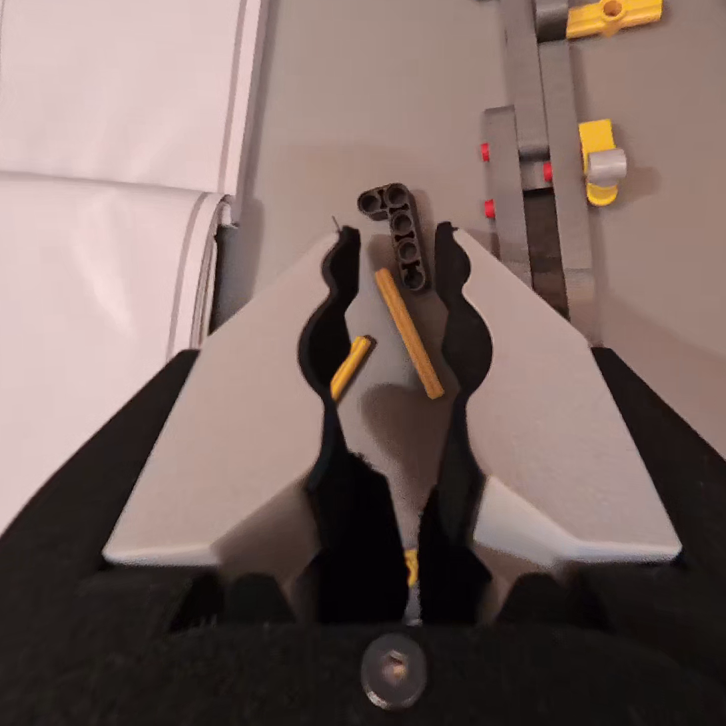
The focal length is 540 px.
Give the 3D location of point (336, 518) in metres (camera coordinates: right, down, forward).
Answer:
(-0.003, 0.020, 0.075)

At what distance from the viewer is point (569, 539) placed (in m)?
0.066

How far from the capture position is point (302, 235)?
162 millimetres

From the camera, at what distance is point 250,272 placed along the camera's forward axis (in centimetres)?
16.7

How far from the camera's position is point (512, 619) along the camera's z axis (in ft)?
0.195

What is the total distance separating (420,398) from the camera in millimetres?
153

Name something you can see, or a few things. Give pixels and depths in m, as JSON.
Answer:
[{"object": "long grey beam assembly", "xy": [522, 46], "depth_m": 0.132}, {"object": "black L-shaped beam", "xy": [397, 237], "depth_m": 0.148}]

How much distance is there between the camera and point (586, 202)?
13.6 cm

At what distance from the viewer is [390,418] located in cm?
15.6

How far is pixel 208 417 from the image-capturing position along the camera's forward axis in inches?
3.35

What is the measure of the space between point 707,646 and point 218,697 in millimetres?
48

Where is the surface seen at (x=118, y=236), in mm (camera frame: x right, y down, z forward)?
(-72, -40, 164)
